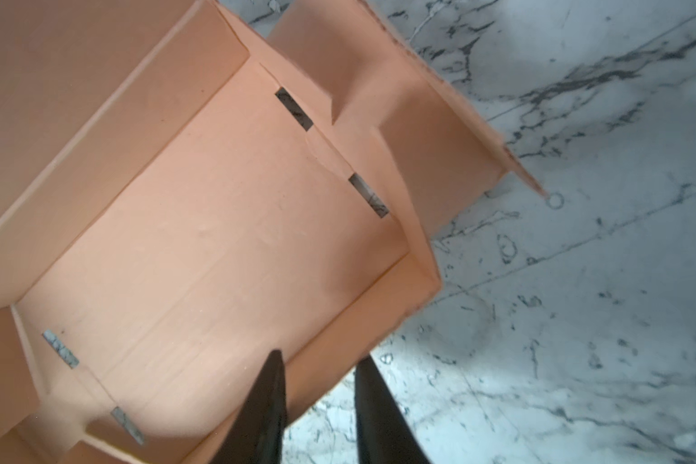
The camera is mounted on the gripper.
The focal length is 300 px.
does the gripper's pointing line pass within 3 centimeters of the box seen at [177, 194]

No.

Distance from the jaw tips to the box along the approach axis, in centimeters? Use a full sentence.

Along the tool axis, the box sits beyond the tool tip by 6.3 centimeters.

